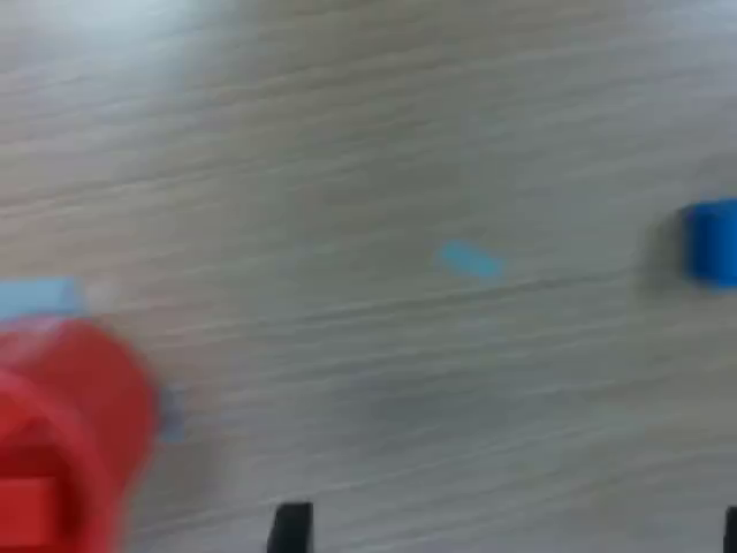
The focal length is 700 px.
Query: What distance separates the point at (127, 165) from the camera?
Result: 24.9 centimeters
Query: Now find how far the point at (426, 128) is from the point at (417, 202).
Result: 2.6 centimeters
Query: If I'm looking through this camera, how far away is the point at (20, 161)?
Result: 24.8 centimeters
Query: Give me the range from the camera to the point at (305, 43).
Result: 24.2 centimeters
